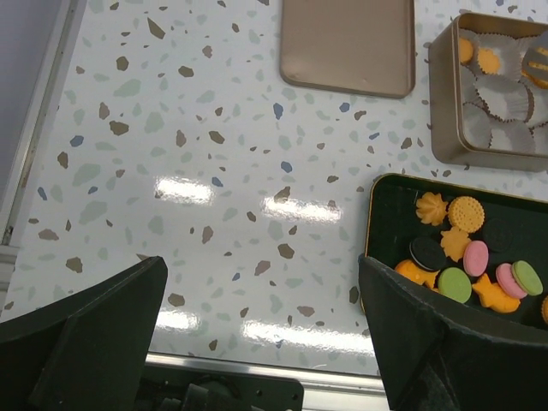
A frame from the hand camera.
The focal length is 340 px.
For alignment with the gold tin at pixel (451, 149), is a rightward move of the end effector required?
yes
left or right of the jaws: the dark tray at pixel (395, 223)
right
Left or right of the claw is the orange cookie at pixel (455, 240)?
right
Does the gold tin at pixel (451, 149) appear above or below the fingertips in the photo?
above
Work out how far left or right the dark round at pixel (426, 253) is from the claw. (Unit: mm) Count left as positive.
-184
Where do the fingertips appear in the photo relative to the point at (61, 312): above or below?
above
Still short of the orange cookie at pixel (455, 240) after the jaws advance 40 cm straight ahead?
no
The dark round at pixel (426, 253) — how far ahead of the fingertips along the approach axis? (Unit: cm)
14.1
